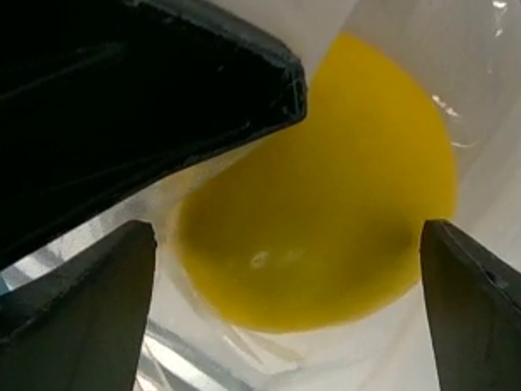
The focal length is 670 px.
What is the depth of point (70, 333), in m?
0.094
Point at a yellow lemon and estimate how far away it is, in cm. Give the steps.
Location: (299, 238)
Edges: (225, 318), (431, 102)
Size in pixels = √((431 − 225)² + (318 − 102)²) = 298 px
Physical size ≈ 7.3 cm
Depth = focal length × physical size / size in pixels = 670 × 7.3 / 298 = 16.4 cm
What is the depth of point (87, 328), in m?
0.101
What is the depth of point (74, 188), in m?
0.107
